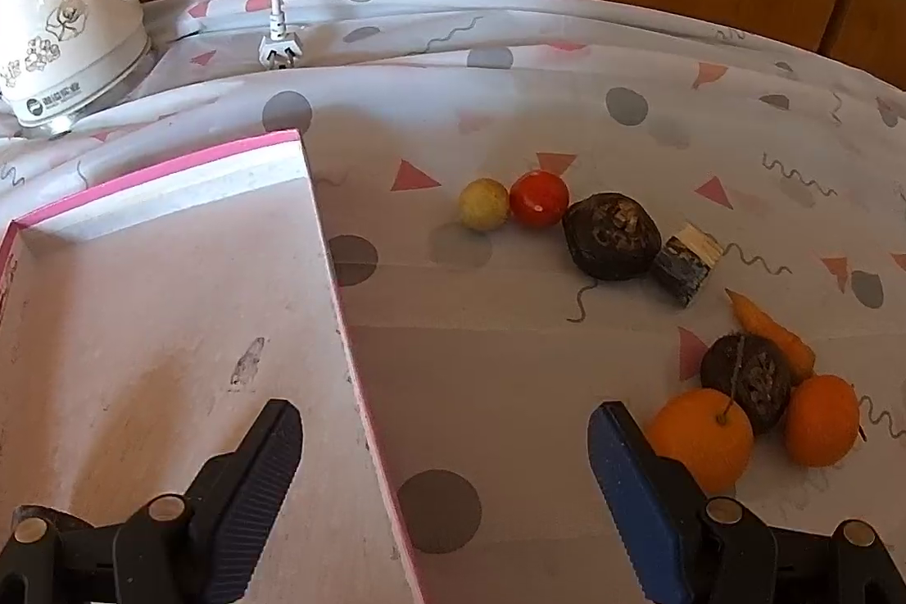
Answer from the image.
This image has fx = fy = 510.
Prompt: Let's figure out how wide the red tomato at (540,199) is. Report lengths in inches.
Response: 1.1 in

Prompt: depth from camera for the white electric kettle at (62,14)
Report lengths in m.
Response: 0.261 m

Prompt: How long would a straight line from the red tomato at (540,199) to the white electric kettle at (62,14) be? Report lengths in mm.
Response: 371 mm

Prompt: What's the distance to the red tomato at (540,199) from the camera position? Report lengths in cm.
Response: 23.5 cm

